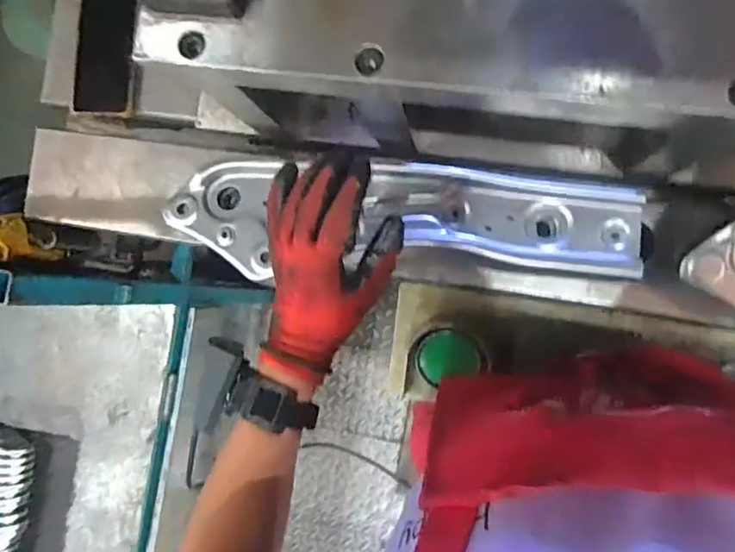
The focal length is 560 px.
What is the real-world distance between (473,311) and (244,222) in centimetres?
25.2

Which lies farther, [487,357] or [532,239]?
[487,357]

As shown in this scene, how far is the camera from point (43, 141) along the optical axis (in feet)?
2.158

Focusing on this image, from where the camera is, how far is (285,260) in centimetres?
43.5

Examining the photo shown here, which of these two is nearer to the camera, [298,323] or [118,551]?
[298,323]

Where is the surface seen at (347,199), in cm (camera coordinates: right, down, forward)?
(-1.5, -5.7, 42.0)

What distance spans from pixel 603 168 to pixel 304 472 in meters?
1.129

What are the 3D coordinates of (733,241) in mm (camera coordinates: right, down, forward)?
(320, -31, 494)

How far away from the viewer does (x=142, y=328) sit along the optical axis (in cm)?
103.5

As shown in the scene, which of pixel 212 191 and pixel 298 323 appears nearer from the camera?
pixel 298 323

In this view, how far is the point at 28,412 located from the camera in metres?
1.030

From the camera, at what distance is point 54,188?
665 mm

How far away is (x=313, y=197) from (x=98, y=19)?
456mm

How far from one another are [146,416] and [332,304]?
74.9cm

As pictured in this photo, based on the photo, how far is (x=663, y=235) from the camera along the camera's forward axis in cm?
56.6

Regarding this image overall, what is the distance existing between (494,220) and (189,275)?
0.693m

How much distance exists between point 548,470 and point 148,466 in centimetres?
93.1

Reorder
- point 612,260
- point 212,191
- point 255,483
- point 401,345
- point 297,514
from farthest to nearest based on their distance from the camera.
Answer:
point 297,514, point 401,345, point 212,191, point 612,260, point 255,483

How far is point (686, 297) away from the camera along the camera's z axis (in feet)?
1.862

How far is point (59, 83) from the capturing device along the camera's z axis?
67.5cm

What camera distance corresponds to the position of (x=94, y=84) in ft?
2.261

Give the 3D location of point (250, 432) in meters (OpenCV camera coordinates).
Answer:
(-0.089, 0.119, 0.428)

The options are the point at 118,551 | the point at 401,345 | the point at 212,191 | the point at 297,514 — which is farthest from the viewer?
the point at 297,514
